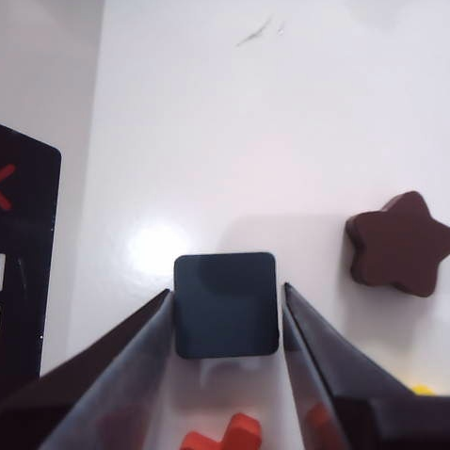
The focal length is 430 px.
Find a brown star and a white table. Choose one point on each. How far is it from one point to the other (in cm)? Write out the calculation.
Brown star: at (403, 243), depth ≈ 13.3 cm
White table: at (322, 120), depth ≈ 14.5 cm
Gap in the image plane ≈ 4.7 cm
Depth gap = 14.5 - 13.3 = 1.2 cm
Distance = √(gap in the image plane² + depth gap²) = √(4.7² + 1.2²) = 4.9 cm
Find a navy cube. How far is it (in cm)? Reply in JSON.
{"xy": [226, 304], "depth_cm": 12.8}
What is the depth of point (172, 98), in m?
0.148
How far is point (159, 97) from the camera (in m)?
0.148
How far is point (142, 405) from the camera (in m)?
0.093
